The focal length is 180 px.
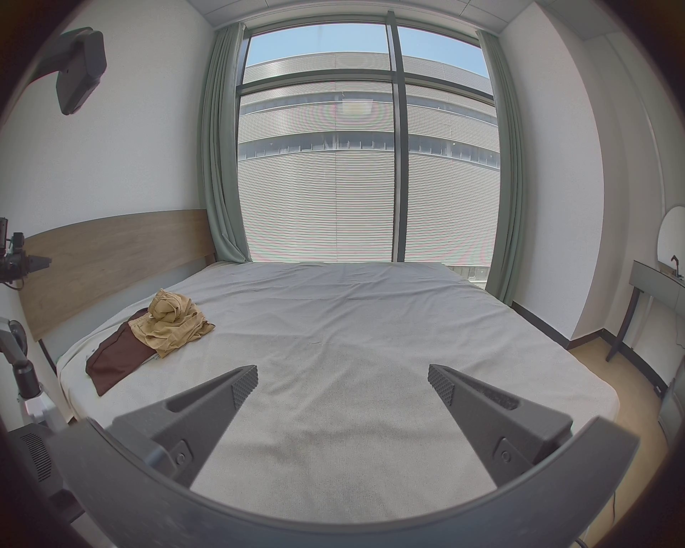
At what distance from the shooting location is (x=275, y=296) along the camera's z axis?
84.6 cm

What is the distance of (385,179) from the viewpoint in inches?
55.94

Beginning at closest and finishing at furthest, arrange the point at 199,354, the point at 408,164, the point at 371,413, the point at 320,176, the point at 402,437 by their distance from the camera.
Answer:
the point at 402,437
the point at 371,413
the point at 199,354
the point at 408,164
the point at 320,176

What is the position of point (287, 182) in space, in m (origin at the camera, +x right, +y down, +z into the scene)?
(-0.449, -0.757, 1.395)

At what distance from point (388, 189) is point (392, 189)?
0.03 m

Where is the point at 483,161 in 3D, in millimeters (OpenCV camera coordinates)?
(1239, -981, 1209)

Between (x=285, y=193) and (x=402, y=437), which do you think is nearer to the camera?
(x=402, y=437)

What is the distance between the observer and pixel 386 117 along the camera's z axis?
4.122 ft

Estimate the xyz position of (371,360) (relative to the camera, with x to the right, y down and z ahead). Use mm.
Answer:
(77, 228, 456)

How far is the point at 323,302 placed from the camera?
0.79 meters

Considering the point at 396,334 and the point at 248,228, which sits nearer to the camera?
the point at 396,334

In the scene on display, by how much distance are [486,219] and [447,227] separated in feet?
1.37

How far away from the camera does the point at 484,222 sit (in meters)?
1.36

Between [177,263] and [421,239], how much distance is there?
1883 mm

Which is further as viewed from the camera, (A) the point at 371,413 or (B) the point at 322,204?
(B) the point at 322,204

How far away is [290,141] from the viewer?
1.30 metres

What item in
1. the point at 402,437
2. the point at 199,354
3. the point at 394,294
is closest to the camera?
the point at 402,437

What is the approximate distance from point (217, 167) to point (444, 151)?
6.069ft

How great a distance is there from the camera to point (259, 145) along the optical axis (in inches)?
50.76

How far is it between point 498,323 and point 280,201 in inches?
63.84

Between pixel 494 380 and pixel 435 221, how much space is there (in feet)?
4.36

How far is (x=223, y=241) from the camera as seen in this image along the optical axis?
135.4 cm

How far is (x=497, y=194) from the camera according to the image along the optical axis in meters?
1.27
